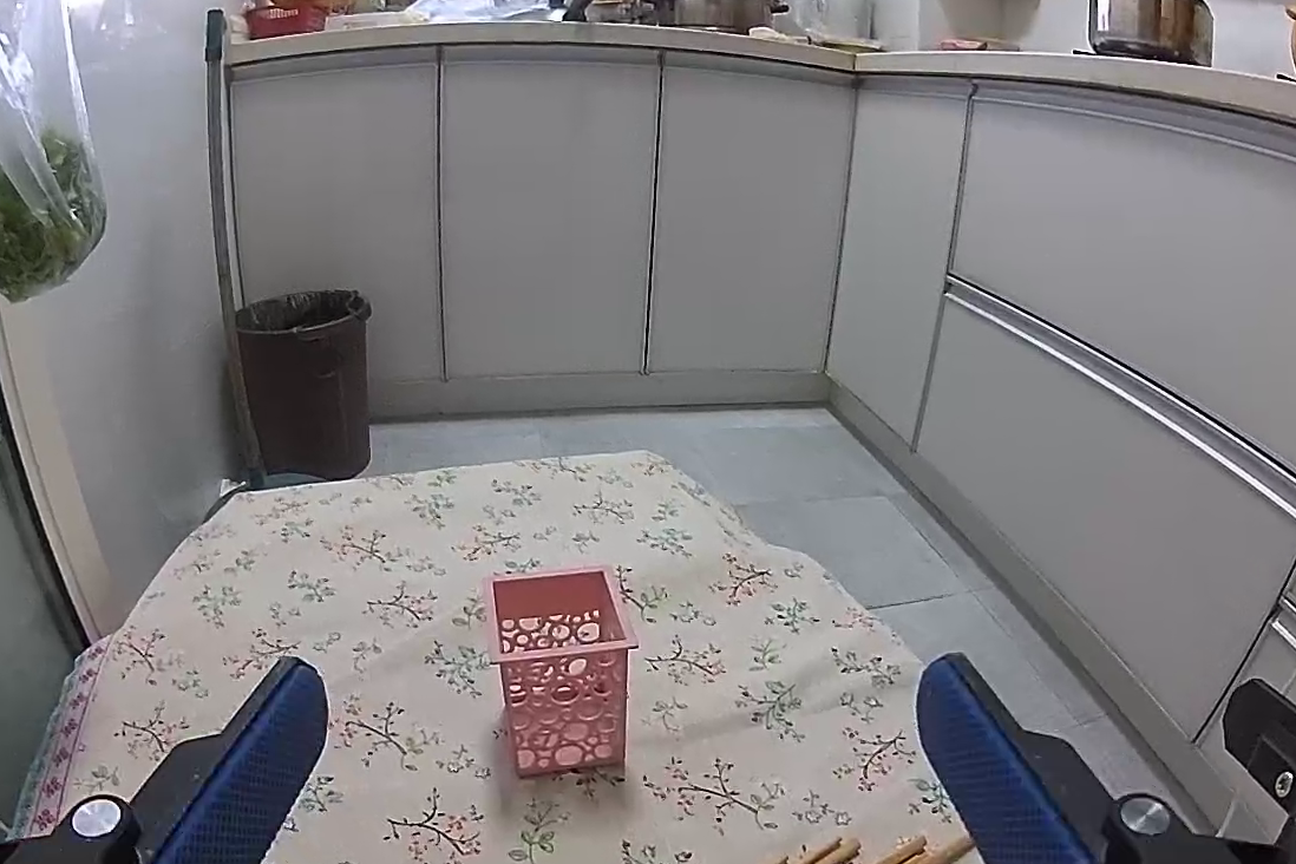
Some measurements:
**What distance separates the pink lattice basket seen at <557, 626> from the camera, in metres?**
0.443 m

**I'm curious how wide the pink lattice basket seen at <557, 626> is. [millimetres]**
69 mm

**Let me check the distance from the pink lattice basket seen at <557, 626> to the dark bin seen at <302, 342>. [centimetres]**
82.6 cm

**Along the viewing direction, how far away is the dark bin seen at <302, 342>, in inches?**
41.7 in

